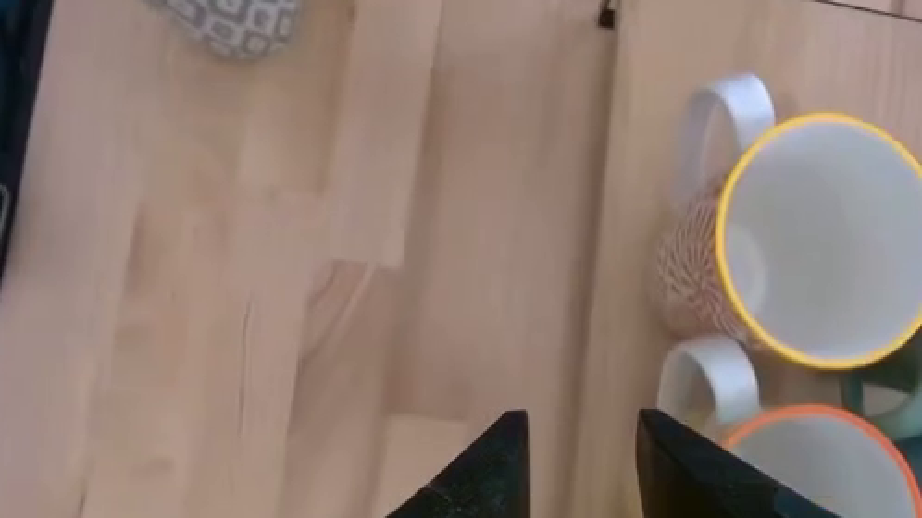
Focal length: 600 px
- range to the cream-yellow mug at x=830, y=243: 218mm.
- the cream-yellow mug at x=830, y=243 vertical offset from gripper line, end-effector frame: 8mm up.
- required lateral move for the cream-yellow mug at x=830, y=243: Right.
